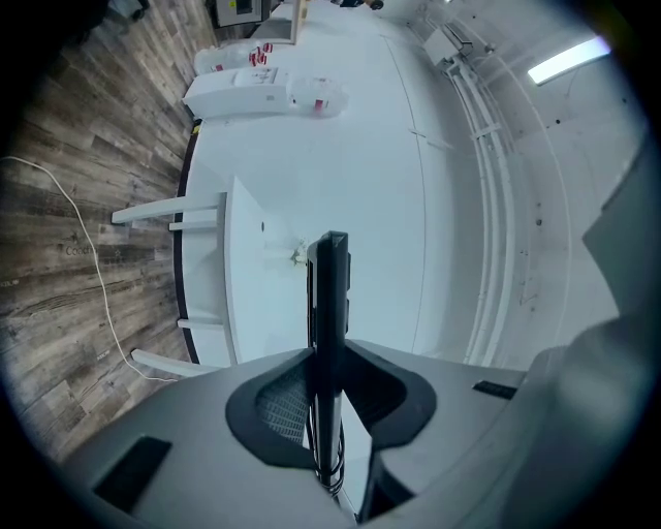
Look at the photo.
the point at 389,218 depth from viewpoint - 1261 mm.
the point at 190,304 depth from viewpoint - 951 mm.
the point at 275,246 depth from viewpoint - 1095 mm.
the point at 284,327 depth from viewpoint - 1140 mm.
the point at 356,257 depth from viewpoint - 1226 mm.
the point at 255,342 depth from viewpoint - 749 mm.
